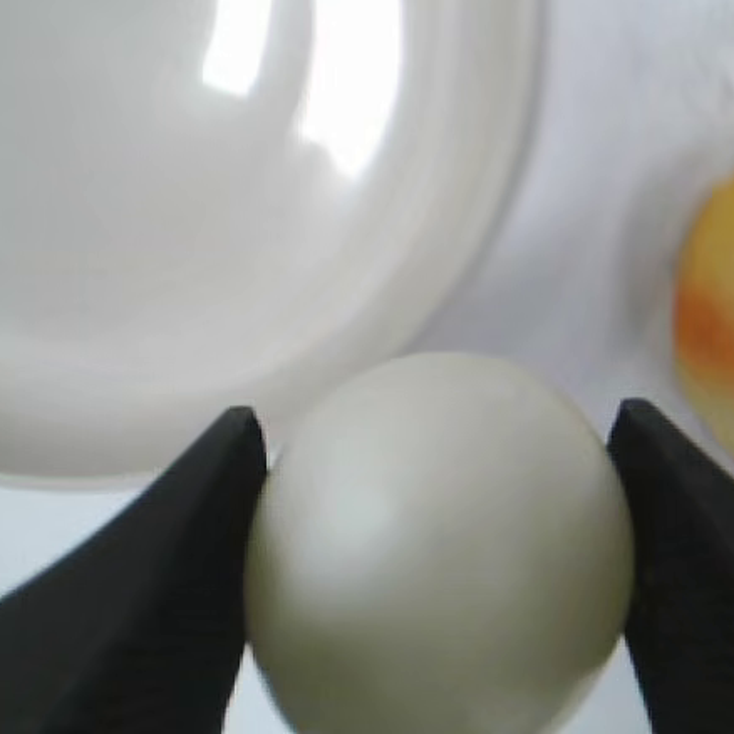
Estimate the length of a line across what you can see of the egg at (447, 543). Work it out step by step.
True span ≈ 4.7 cm
Endpoints: (250, 543), (632, 543)
Apparent span = 632 − 250 = 382 px
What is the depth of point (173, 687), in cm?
7.5
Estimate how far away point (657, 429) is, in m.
0.109
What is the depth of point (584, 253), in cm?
20.4
